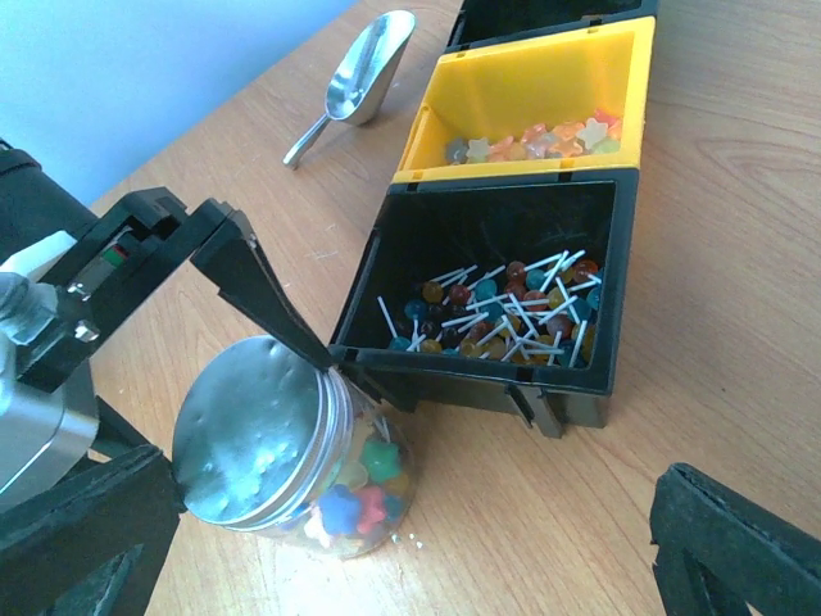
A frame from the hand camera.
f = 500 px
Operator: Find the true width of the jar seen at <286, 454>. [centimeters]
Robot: about 7.3 cm
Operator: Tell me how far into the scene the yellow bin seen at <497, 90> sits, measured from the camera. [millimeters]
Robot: about 360 mm
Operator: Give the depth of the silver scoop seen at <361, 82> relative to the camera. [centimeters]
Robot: about 47.8 cm
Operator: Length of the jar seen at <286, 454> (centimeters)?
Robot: about 12.7 cm
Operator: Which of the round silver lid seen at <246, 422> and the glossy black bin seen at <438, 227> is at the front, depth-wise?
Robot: the round silver lid
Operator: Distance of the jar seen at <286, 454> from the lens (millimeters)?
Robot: about 202 mm
